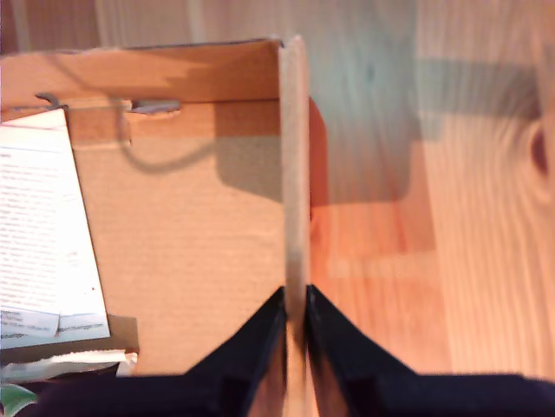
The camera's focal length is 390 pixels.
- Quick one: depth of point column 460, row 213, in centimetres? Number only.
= 15.6
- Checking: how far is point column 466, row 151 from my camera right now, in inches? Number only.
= 6.1
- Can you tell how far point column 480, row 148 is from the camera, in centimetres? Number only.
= 15.3
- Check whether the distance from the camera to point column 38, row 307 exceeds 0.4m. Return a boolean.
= false
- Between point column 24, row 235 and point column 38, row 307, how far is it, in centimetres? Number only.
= 3.7
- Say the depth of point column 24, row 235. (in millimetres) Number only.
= 195
